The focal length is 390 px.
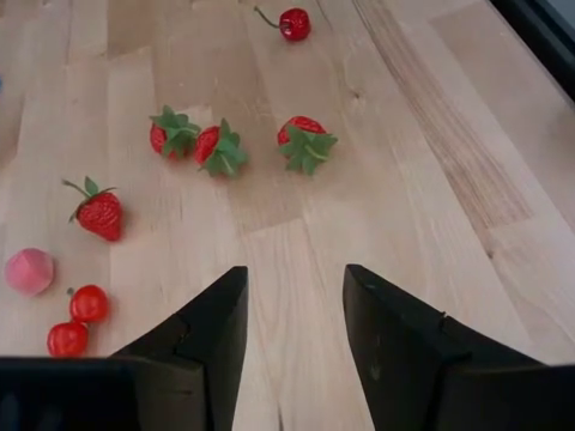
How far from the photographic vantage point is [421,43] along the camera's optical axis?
313 millimetres

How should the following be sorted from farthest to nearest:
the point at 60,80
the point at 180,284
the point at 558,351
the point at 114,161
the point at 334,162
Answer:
the point at 60,80 > the point at 114,161 > the point at 334,162 > the point at 180,284 > the point at 558,351

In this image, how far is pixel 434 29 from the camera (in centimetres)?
31.8

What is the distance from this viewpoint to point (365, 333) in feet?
0.281

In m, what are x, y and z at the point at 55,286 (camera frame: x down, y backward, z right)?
(0.051, -0.265, -0.167)

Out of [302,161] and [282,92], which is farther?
[282,92]

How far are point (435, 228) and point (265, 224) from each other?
106 millimetres

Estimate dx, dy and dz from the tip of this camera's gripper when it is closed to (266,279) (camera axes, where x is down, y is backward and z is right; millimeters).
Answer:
(20, -134, -14)

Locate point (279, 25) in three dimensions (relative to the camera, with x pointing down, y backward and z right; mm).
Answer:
(-161, -331, -7)

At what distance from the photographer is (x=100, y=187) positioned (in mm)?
300

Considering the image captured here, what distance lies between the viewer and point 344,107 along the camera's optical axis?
296 millimetres

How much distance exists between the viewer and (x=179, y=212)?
10.89 inches

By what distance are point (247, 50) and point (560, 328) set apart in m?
0.300

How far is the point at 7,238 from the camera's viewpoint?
292 millimetres

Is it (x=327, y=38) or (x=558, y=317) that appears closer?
(x=558, y=317)

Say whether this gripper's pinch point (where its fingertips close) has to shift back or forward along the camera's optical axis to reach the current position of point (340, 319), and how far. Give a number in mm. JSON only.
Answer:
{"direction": "forward", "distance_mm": 116}

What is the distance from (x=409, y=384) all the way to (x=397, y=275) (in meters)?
0.170

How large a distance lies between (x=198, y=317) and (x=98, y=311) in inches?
7.77

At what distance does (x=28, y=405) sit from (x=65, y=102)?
0.393 m

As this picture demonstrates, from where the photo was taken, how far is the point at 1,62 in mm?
402

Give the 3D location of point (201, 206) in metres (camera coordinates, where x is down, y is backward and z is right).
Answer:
(-0.006, -0.276, -0.062)

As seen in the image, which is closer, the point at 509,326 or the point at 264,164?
the point at 509,326

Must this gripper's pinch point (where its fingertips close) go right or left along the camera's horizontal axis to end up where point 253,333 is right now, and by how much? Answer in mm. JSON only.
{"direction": "left", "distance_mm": 21}

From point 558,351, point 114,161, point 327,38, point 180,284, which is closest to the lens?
point 558,351

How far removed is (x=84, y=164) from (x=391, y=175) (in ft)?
0.804

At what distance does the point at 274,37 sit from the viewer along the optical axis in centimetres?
34.4

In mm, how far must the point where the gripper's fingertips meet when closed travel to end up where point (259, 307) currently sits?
133
